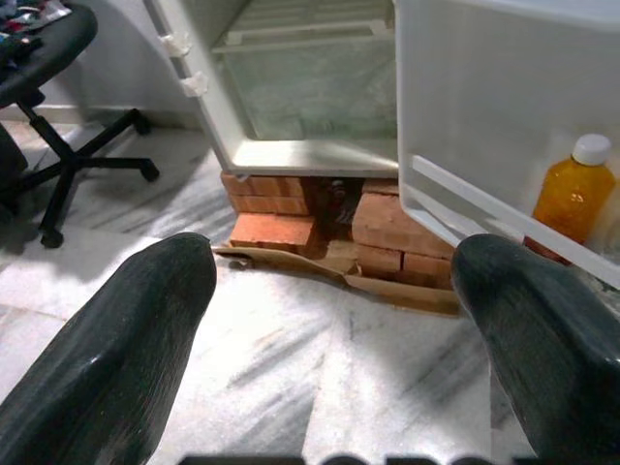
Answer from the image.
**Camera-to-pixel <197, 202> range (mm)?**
1191mm

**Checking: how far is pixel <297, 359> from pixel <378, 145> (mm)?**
485mm

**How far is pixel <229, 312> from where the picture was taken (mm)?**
932mm

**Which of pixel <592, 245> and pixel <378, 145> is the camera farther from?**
pixel <378, 145>

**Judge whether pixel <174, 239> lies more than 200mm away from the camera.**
no

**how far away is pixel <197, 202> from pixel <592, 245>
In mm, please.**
1010mm

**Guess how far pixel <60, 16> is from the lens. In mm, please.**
1011mm

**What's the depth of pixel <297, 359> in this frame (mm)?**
830mm

